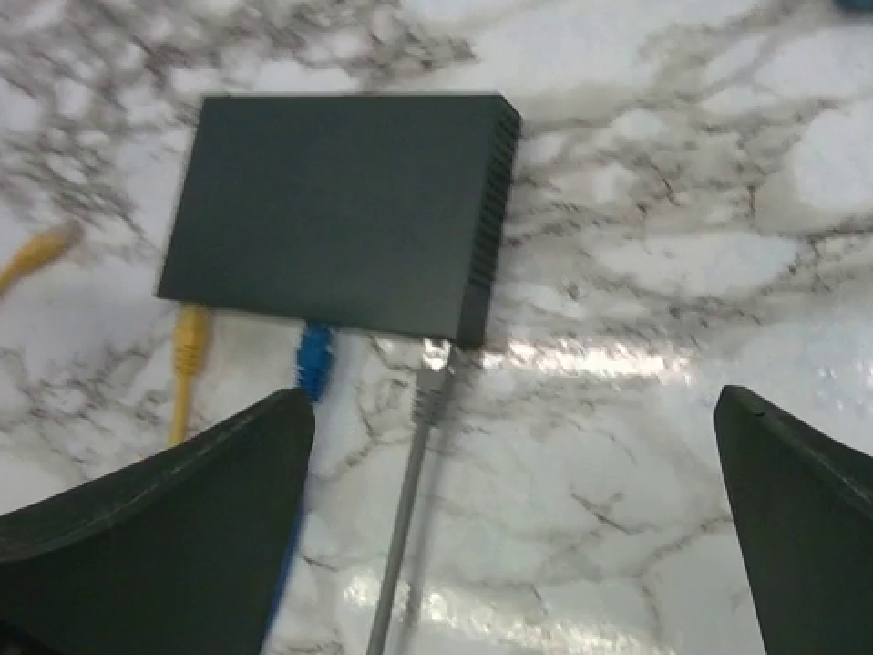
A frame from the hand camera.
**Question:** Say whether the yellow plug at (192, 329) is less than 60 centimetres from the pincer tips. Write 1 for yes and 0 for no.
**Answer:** 1

